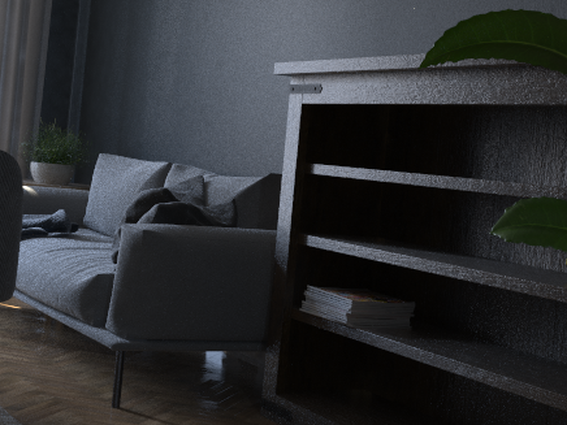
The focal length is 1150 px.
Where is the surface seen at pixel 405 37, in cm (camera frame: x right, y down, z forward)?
(42, -61, 401)

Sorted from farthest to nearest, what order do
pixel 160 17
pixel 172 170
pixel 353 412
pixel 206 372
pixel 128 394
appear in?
pixel 160 17, pixel 172 170, pixel 206 372, pixel 128 394, pixel 353 412

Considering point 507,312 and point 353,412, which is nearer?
point 507,312

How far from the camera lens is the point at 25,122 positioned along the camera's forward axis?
6715mm

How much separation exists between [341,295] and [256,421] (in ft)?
1.74

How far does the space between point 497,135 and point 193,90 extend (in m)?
2.31

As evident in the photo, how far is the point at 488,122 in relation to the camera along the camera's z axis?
3529 millimetres

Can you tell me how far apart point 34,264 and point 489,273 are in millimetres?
2137

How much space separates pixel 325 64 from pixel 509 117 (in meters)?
0.57

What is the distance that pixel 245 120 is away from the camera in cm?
502

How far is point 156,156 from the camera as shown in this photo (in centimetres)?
584

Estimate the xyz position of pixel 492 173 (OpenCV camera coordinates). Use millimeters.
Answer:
(625, -119, 3504)

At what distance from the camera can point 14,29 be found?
6627 millimetres

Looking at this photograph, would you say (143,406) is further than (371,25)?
No

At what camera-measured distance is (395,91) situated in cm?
330

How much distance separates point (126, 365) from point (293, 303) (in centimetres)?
94

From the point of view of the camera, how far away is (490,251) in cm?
349

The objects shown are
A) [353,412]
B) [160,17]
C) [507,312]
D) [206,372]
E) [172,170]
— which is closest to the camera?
[507,312]

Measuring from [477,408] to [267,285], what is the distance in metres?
0.81

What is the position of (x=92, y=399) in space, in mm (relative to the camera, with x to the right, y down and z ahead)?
(-632, 619, 3845)

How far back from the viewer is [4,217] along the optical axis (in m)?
3.31

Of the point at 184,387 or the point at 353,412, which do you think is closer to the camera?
the point at 353,412

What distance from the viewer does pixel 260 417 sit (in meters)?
3.84
